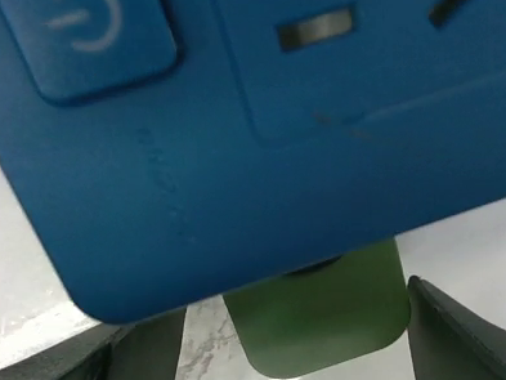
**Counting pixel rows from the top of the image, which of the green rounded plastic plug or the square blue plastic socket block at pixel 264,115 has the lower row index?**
the square blue plastic socket block

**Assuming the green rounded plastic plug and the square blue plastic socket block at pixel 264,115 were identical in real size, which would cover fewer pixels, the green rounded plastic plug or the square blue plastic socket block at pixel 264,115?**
the green rounded plastic plug

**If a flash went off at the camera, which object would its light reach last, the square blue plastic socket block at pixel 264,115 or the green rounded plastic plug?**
the green rounded plastic plug

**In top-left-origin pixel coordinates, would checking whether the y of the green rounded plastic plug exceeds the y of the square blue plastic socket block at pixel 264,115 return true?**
yes

